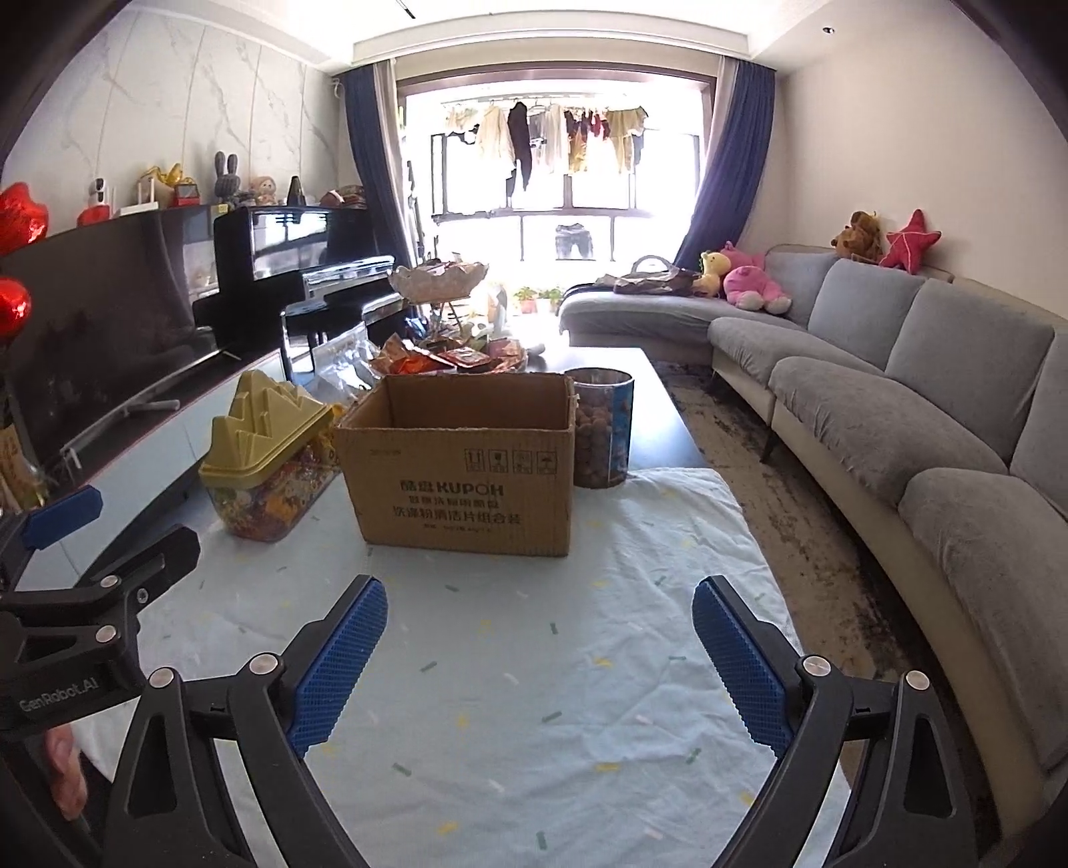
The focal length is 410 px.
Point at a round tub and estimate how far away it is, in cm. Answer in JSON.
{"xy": [604, 428], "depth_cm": 49.6}
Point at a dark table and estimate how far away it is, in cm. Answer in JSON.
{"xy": [657, 408], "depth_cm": 77.8}
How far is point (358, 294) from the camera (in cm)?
206.5
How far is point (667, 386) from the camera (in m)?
2.027
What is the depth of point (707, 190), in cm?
214.3
